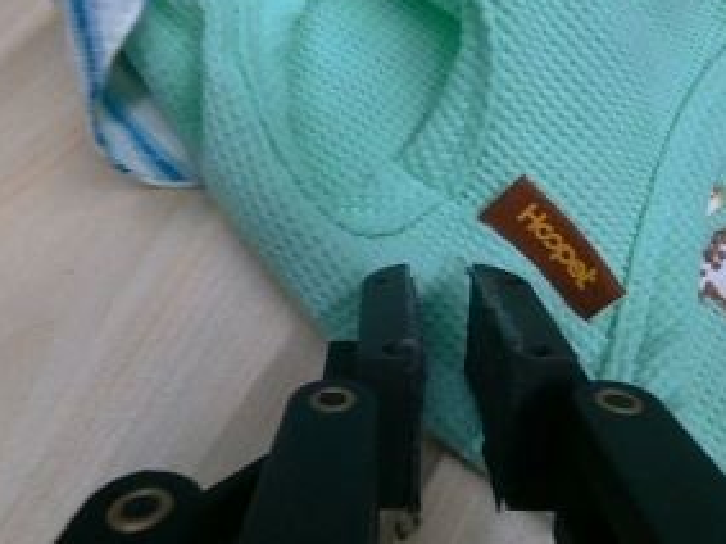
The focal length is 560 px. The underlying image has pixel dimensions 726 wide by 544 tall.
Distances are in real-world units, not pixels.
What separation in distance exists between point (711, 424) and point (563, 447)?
0.04 meters

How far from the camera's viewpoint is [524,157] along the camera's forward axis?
0.11 meters

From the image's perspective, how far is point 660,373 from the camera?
0.10m

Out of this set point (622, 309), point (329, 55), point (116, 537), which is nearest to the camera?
point (116, 537)

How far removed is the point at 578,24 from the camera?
11.5 cm

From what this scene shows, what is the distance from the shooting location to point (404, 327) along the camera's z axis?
8.0cm

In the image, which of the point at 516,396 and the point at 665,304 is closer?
the point at 516,396

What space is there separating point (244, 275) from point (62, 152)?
52 millimetres

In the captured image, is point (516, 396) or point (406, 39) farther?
point (406, 39)

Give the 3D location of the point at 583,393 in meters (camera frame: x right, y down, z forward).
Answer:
(0.028, 0.015, 0.069)

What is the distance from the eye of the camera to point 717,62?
0.13m

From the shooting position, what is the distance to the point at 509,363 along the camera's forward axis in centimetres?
7.4

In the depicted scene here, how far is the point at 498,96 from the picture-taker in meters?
0.11

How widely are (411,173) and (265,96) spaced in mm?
31

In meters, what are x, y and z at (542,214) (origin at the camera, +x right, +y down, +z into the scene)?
(0.034, -0.011, 0.103)

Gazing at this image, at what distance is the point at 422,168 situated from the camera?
10.9 centimetres

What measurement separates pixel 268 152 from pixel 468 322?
0.05 meters

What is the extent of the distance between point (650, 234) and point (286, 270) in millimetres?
69

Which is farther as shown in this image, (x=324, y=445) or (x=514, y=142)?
(x=514, y=142)

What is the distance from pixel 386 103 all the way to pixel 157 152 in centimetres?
5.3

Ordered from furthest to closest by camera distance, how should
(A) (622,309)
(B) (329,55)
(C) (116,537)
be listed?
(B) (329,55), (A) (622,309), (C) (116,537)

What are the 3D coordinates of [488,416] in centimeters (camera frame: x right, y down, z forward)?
(1.9, 2.1, 8.1)

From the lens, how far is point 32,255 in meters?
0.12
